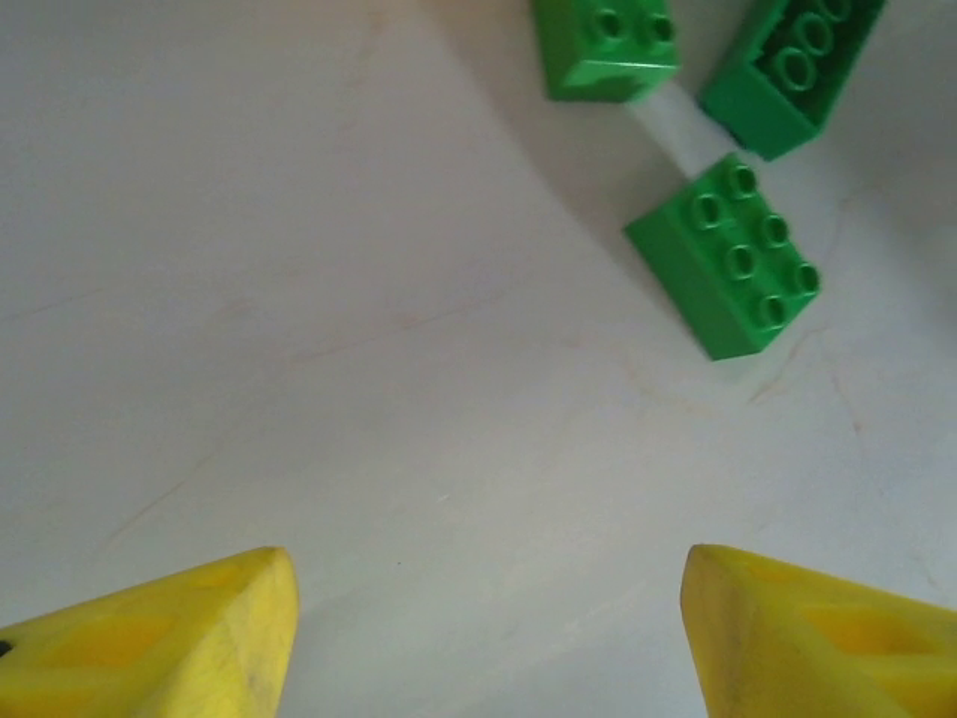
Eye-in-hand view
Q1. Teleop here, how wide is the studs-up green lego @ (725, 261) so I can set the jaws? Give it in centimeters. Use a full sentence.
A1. The width across the studs-up green lego @ (725, 261) works out to 3.6 centimeters.

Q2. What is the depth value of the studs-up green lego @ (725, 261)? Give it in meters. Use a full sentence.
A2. Measured from the camera, the studs-up green lego @ (725, 261) is 0.151 meters away.

